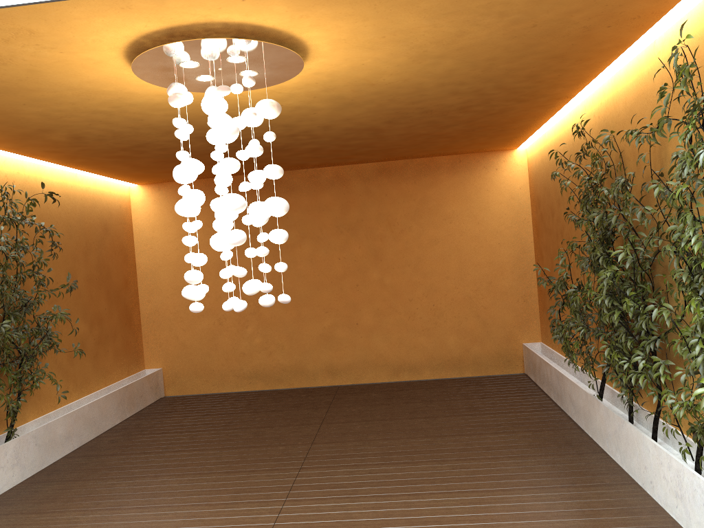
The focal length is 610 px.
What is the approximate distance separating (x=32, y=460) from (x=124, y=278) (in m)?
3.11

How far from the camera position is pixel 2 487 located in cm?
512

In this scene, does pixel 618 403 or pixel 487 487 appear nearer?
pixel 487 487

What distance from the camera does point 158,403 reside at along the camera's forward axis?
813cm

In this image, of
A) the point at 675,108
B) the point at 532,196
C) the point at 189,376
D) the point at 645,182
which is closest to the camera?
the point at 675,108

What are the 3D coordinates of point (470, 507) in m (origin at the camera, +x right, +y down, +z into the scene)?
(0.79, 1.63, 4.08)

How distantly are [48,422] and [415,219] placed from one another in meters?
4.96

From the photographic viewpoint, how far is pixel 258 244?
27.7 feet

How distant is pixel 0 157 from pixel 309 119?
119 inches

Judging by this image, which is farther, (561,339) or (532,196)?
(532,196)

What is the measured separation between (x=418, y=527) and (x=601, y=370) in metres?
2.73

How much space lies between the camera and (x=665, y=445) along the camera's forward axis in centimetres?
425

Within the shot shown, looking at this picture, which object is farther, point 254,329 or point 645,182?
point 254,329

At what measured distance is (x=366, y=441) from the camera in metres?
5.71

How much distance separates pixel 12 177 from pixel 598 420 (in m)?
5.87

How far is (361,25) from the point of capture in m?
3.32

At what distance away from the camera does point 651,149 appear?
4184 millimetres

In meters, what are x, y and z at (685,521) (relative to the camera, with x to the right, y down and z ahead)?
(1.93, 1.49, 3.53)

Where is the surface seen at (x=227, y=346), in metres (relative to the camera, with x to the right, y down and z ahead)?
(-1.73, 1.16, 8.51)

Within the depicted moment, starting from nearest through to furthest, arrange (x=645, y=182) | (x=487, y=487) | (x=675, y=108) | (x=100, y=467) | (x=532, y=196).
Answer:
(x=675, y=108)
(x=645, y=182)
(x=487, y=487)
(x=100, y=467)
(x=532, y=196)

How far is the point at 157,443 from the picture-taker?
6.21 metres

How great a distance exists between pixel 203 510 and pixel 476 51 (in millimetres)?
3693

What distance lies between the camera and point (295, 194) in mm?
8401
